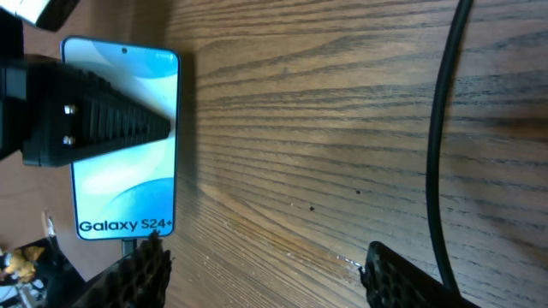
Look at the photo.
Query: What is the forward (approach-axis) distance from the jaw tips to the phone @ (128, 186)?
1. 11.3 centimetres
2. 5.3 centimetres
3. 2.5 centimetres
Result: 1. 11.3 centimetres
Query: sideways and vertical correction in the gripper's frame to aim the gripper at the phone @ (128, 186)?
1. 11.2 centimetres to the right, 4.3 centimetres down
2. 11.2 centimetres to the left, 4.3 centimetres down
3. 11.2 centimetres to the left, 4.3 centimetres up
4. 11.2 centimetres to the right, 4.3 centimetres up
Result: 2. 11.2 centimetres to the left, 4.3 centimetres down
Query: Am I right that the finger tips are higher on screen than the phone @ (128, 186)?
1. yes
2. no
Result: 2. no
